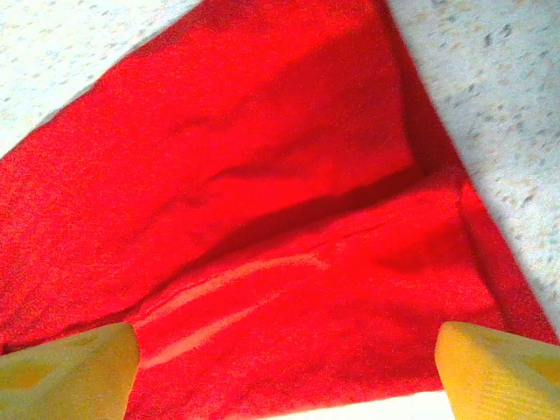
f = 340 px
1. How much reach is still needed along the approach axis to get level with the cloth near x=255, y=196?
Something like 94 mm.
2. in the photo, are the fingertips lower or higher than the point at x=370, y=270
The fingertips are lower in the photo.
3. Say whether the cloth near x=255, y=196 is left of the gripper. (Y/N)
Y.
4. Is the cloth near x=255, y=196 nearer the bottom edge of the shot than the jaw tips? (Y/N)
N.
